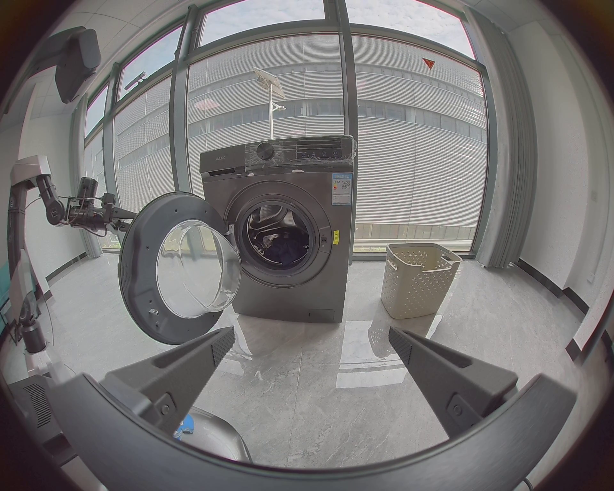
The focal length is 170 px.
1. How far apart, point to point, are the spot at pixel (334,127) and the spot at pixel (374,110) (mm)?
327 mm
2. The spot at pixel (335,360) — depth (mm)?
611 mm
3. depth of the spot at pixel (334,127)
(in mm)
1081 mm
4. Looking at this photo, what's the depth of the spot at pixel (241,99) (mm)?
1018 mm
